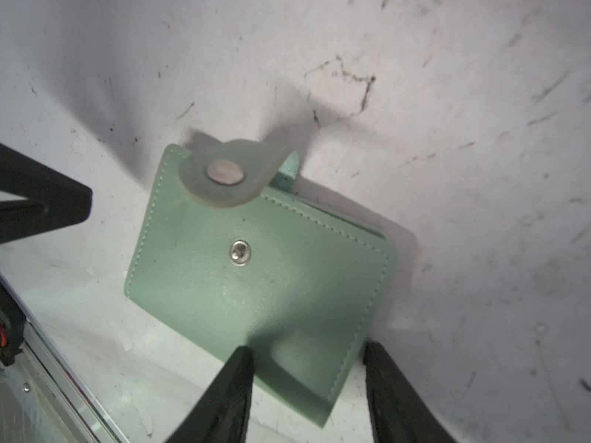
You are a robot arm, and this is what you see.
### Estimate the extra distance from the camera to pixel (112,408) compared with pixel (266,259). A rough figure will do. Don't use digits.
Eleven centimetres.

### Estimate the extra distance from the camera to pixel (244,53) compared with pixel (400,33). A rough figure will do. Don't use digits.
Two centimetres.

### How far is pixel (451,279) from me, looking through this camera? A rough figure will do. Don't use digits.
Eight centimetres.

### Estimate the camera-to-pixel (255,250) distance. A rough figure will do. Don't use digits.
Ten centimetres.

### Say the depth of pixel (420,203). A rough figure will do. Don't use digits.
Eight centimetres.

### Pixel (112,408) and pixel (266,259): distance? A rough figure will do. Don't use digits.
Twenty-one centimetres.

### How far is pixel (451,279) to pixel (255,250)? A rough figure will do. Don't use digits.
Seven centimetres.

